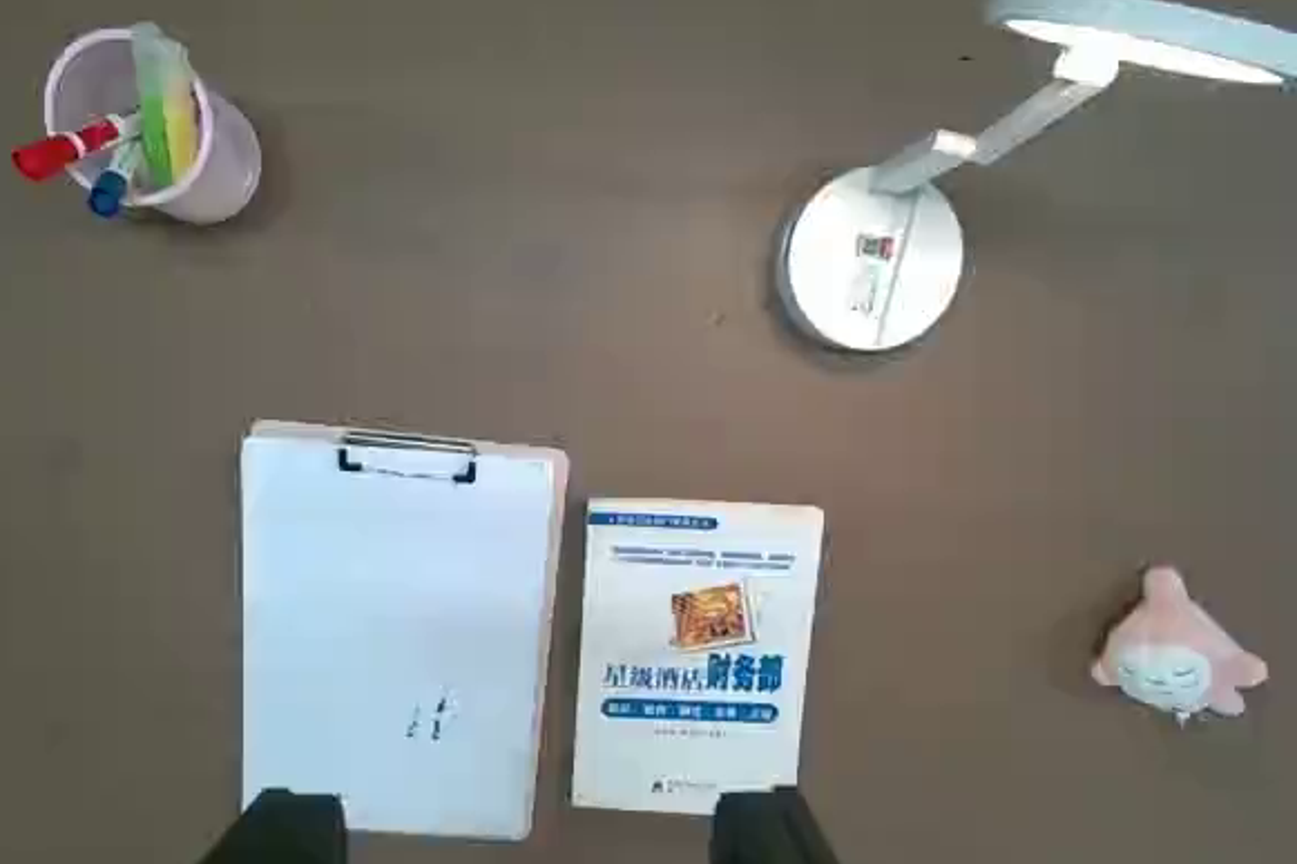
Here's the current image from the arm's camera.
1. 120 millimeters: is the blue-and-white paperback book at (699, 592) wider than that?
yes
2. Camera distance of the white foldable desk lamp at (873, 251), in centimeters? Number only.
56.7
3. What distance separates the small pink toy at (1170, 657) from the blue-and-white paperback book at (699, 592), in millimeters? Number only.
333
